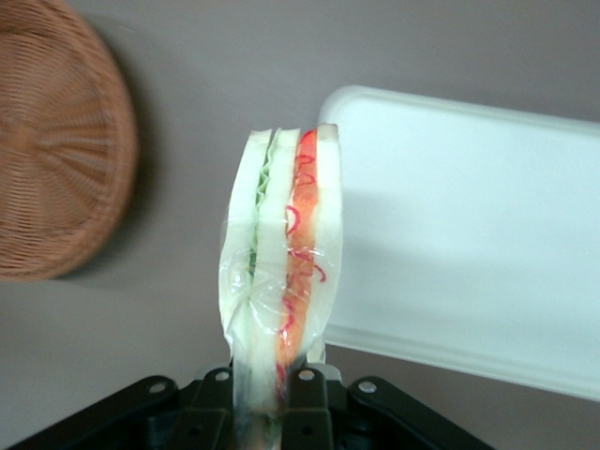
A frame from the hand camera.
Prompt: What's the depth of the cream tray at column 469, row 233 in this frame (centimeters)? Use a full sentence.
Response: As far as I can tell, the cream tray at column 469, row 233 is 36.9 cm from the camera.

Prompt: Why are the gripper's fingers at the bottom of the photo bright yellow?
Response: The gripper's fingers are black, not bright yellow.

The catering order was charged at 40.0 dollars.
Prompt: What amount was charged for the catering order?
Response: 40.0 dollars

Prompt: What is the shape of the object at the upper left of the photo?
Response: Round

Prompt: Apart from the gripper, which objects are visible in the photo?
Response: A wrapped sandwich, a wicker basket and a white tray

